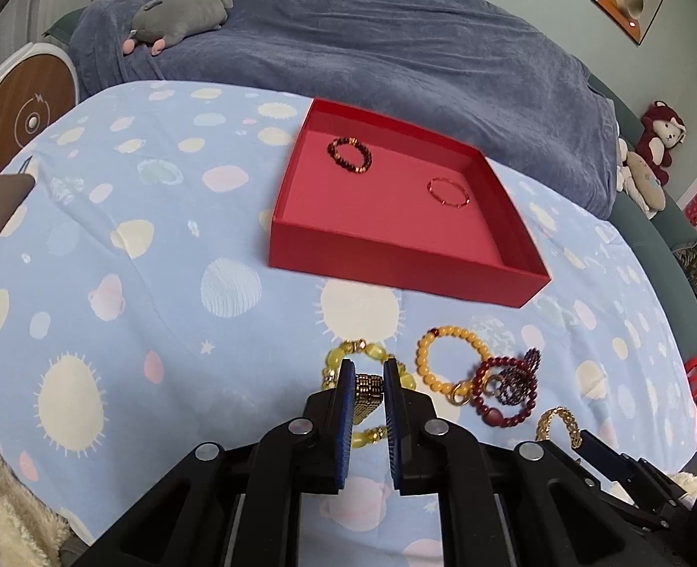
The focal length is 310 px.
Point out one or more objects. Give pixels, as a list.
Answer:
- gold mesh band (368, 394)

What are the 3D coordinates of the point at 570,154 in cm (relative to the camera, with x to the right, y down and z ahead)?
(92.4, -55.2, 96.4)

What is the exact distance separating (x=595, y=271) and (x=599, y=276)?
11 mm

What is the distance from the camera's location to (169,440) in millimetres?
137

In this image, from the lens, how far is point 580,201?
949 millimetres

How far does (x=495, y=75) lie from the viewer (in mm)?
963

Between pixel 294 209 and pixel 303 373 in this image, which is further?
pixel 294 209

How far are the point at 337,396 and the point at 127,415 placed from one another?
142 millimetres

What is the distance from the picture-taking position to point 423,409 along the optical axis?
0.287ft

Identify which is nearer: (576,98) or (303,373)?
(303,373)

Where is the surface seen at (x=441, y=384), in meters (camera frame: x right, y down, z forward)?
(0.065, 0.071, 0.201)

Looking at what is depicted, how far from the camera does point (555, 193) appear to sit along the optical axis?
527 mm

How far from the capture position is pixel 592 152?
0.982 metres

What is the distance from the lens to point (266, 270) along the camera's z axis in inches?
8.87

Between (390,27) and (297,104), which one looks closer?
(297,104)

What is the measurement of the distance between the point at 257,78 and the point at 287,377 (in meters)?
0.881

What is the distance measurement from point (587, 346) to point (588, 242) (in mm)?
298

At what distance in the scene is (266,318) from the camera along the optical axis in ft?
0.665
